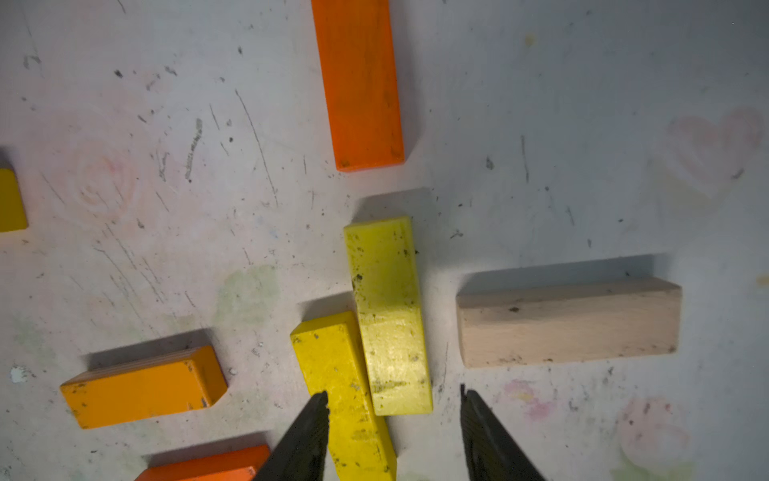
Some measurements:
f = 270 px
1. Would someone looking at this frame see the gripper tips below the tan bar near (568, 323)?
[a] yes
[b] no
[a]
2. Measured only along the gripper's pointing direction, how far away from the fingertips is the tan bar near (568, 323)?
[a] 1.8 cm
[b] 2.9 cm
[b]
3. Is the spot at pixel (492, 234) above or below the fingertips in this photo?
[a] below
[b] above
[b]
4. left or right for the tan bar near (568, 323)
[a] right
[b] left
[a]
